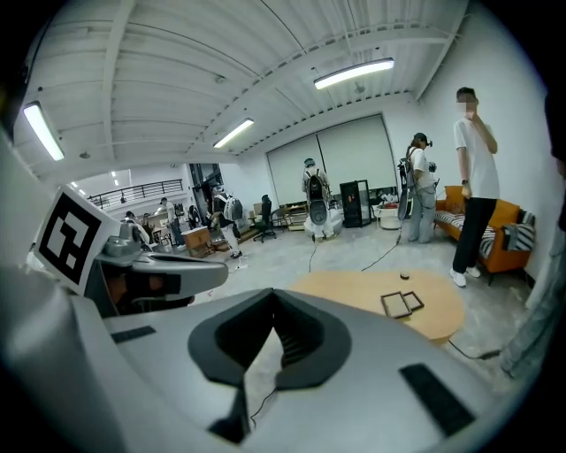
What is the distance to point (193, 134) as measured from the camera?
2.164 meters

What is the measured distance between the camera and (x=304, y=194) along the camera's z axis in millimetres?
3637

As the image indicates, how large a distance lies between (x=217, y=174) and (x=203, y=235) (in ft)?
11.434

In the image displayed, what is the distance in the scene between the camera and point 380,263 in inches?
52.85

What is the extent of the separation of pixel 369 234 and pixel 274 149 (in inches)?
133.09

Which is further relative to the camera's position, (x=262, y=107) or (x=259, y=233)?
(x=259, y=233)

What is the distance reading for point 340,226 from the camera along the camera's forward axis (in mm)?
2583

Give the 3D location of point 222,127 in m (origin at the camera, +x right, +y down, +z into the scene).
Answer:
(-1.120, -2.022, 2.272)

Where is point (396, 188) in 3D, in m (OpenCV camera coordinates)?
(2.781, -0.881, 2.424)

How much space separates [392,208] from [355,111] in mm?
2329

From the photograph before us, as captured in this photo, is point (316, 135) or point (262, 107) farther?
point (316, 135)

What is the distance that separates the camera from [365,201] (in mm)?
2625

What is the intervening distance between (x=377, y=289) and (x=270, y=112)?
319.1 cm

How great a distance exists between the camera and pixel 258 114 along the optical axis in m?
2.209

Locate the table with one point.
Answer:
(442, 310)

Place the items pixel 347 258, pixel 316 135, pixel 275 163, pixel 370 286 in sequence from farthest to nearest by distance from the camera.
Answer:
pixel 275 163 → pixel 316 135 → pixel 347 258 → pixel 370 286

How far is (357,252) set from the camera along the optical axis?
172.7 centimetres

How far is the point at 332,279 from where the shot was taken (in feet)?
2.498
